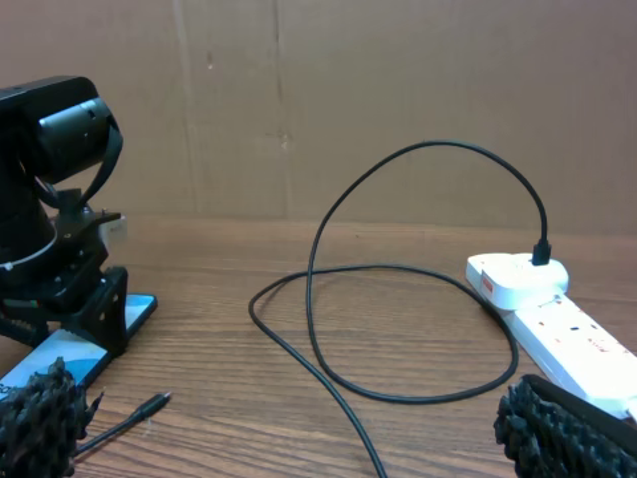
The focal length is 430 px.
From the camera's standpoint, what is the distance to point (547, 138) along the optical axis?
55.1 cm

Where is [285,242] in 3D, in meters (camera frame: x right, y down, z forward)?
(-0.044, 0.004, 0.582)

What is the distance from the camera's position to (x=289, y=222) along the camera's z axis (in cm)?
64.3

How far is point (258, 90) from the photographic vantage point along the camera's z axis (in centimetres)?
58.9

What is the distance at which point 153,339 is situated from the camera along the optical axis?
0.40 meters

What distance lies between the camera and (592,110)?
53.0 centimetres

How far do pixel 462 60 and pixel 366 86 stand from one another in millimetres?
120

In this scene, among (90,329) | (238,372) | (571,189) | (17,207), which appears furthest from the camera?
(571,189)

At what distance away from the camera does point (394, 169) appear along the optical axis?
1.974 ft

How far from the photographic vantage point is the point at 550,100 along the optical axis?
20.98 inches

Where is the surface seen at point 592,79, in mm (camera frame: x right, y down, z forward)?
(324, -189, 516)

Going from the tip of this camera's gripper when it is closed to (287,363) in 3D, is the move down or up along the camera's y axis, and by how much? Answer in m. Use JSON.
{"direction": "down", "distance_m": 0.073}

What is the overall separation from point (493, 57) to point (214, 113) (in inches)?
14.68

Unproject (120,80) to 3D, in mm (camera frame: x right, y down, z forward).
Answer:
(-290, -232, 615)

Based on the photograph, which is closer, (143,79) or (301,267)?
(301,267)

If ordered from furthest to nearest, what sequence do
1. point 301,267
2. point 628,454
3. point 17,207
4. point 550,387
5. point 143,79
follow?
point 143,79
point 301,267
point 17,207
point 550,387
point 628,454

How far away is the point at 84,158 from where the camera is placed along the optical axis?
0.31m

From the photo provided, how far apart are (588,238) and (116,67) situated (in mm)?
690

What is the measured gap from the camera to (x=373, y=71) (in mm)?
554

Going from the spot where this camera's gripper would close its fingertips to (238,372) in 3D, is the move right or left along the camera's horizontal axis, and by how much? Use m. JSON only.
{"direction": "left", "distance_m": 0.065}

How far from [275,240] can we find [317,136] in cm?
15.7

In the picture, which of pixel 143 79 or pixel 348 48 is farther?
pixel 143 79

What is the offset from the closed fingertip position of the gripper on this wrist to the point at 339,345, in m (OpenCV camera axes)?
(0.022, 0.062, 0.295)

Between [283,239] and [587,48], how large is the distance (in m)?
0.43

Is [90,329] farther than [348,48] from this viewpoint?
No

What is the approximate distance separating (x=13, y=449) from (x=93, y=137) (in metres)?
0.29

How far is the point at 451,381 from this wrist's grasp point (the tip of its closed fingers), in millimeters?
285
